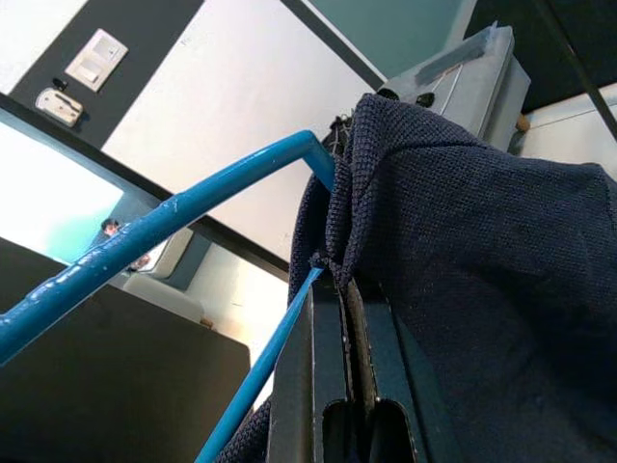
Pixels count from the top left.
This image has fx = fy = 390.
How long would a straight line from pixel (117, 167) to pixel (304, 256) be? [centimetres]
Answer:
Around 99.6 centimetres, point to point.
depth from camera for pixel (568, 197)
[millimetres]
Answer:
Roughly 115 millimetres.
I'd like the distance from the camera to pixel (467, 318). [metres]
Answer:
Estimated at 0.114 metres.
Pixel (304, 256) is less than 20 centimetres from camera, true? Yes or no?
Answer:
Yes.
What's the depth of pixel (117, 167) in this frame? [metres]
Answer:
Depth: 0.977 metres.
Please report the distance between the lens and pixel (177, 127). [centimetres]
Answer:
Pixel (177, 127) sits about 103.2 centimetres away.
